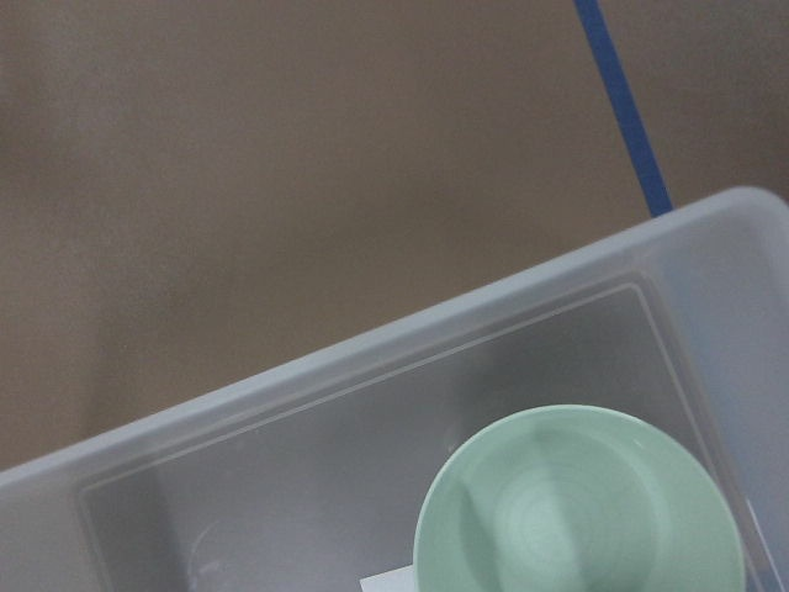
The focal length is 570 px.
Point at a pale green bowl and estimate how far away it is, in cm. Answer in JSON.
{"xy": [568, 498], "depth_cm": 25.6}
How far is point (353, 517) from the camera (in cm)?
27.0
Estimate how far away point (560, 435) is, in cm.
25.7
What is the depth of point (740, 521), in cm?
24.8
